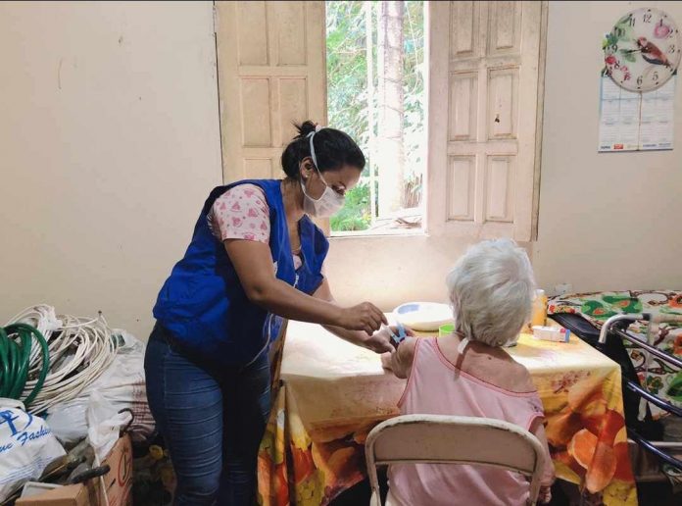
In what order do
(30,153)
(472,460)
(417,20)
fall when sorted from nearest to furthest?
(472,460) < (30,153) < (417,20)

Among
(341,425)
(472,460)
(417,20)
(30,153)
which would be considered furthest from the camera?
(417,20)

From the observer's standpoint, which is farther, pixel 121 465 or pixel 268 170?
pixel 268 170

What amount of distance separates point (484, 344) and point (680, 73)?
7.19 feet

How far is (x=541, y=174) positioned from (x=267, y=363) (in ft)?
5.83

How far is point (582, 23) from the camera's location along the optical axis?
2387mm

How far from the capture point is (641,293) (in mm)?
2475

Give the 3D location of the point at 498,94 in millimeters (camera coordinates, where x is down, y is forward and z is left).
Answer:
(-748, 2256, -743)

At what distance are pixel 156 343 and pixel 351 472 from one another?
725mm

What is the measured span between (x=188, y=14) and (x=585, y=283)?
96.2 inches

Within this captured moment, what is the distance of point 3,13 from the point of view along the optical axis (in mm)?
2135

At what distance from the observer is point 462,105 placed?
232 centimetres

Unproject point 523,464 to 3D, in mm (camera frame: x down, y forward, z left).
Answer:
(442, 1000, -383)

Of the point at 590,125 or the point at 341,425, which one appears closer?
the point at 341,425

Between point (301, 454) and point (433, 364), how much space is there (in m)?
0.52

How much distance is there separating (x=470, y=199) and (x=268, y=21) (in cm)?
127

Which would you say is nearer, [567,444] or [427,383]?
[427,383]

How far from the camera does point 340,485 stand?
1.47 meters

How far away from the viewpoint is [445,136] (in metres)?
2.36

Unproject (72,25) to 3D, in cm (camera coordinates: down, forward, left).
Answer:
(-103, 217, 122)

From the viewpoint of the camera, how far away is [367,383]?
148cm

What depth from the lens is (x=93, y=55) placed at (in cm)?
219

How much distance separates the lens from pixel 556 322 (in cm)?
204
